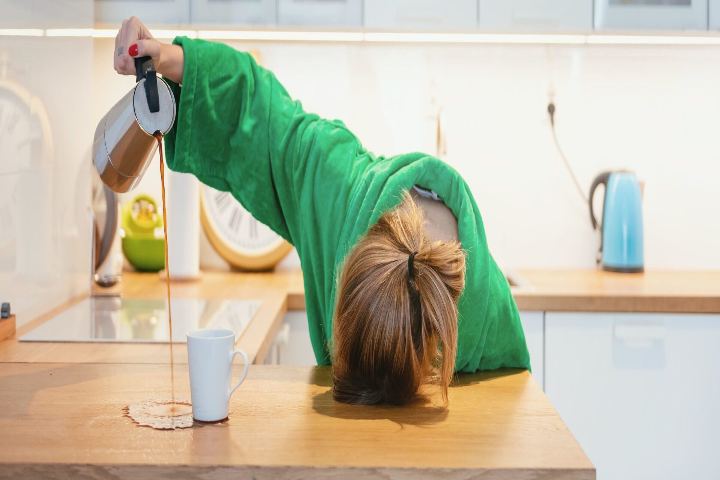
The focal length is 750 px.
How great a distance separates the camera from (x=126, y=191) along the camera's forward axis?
1172mm

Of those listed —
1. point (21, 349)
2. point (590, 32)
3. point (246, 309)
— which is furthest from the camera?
point (590, 32)

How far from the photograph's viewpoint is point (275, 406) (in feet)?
3.06

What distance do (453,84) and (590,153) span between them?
49cm

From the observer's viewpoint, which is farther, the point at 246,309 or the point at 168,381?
the point at 246,309

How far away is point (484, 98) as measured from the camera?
2.36 metres

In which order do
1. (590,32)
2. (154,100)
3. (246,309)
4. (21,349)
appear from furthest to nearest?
(590,32) → (246,309) → (21,349) → (154,100)

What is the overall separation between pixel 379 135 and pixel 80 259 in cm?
98

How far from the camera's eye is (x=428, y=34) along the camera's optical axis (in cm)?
225

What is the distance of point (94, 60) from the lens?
2367mm

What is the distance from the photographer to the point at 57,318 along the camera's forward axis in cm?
164

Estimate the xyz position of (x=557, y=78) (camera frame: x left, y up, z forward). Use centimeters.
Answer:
(-62, 51, 236)

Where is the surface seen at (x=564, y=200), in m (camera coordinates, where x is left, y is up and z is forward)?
(-0.65, 0.13, 2.37)

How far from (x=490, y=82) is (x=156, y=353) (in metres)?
1.46

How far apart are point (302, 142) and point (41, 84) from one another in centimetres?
74

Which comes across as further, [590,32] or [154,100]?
[590,32]

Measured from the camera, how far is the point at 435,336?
915mm

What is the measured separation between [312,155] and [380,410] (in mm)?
480

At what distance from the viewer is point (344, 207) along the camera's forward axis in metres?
1.19

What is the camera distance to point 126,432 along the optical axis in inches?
33.1

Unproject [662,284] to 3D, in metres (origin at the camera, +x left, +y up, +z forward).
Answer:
(-0.84, -0.12, 2.08)

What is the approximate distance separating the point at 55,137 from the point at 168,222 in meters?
0.51

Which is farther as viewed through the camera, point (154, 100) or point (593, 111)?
point (593, 111)
